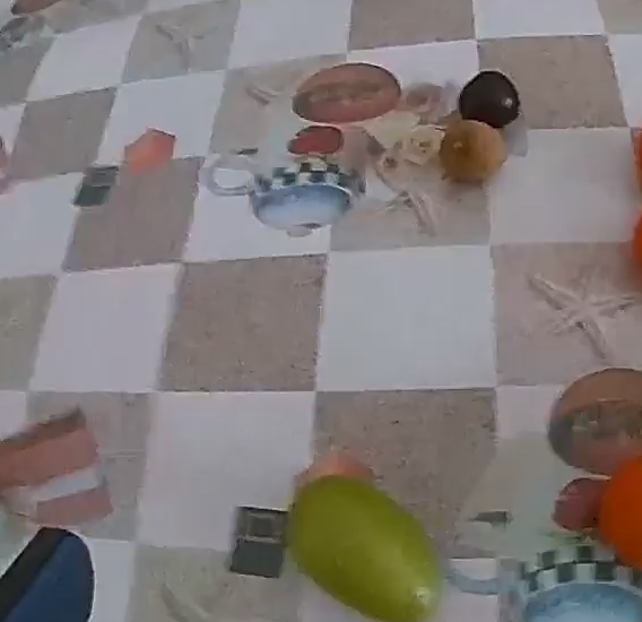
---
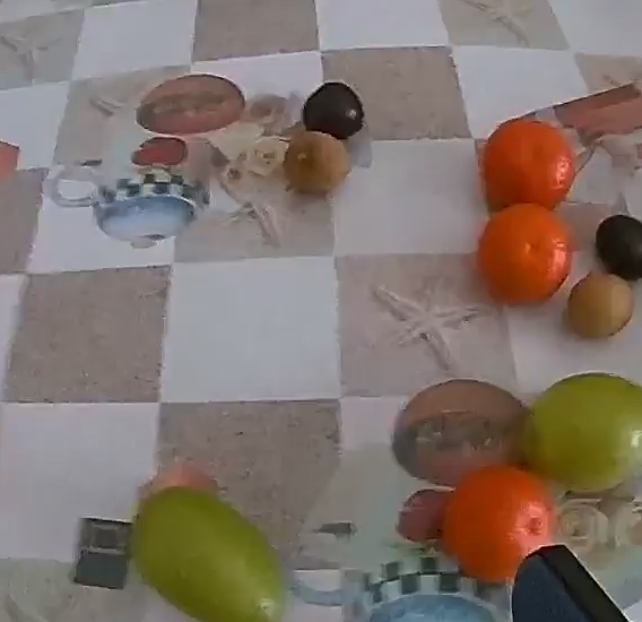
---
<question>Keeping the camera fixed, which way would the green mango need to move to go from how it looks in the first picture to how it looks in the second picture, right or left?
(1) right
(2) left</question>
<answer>(2) left</answer>
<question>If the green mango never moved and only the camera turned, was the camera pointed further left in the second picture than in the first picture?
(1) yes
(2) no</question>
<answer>(2) no</answer>
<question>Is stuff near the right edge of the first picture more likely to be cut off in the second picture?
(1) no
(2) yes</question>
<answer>(1) no</answer>
